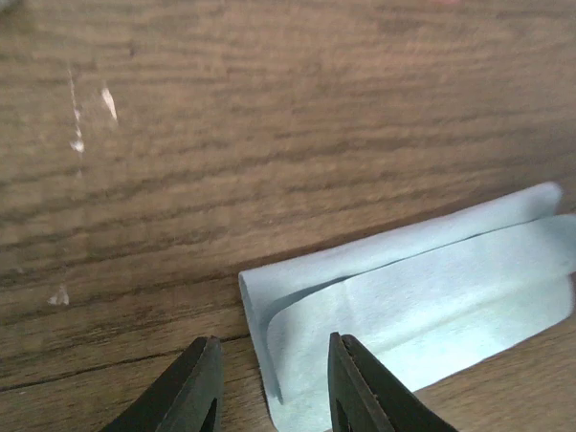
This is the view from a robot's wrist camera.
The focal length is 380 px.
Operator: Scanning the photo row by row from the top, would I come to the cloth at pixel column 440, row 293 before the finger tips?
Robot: yes
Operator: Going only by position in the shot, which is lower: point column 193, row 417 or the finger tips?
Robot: point column 193, row 417
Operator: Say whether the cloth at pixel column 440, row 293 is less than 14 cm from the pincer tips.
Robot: yes
